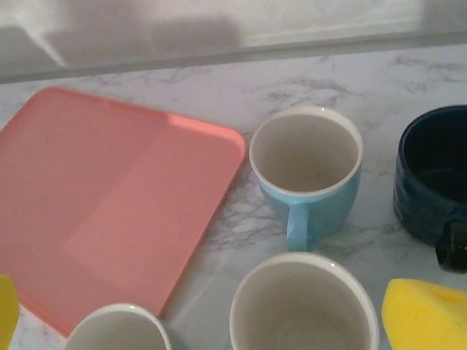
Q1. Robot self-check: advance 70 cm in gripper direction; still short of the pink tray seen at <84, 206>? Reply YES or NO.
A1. NO

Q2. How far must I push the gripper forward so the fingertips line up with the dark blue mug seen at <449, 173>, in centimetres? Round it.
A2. 22 cm

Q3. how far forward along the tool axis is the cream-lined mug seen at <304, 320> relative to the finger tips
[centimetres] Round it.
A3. 14 cm

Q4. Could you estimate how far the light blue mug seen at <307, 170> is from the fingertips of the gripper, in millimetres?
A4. 255 mm

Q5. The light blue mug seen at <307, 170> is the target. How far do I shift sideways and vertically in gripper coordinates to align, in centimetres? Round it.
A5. Right 9 cm and down 8 cm

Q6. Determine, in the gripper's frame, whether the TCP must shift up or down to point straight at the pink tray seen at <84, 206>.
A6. Down

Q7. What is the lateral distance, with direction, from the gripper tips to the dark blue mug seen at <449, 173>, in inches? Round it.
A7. Right 9 in

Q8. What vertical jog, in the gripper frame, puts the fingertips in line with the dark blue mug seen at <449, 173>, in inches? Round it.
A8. Down 3 in

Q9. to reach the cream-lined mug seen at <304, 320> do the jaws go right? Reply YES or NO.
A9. YES

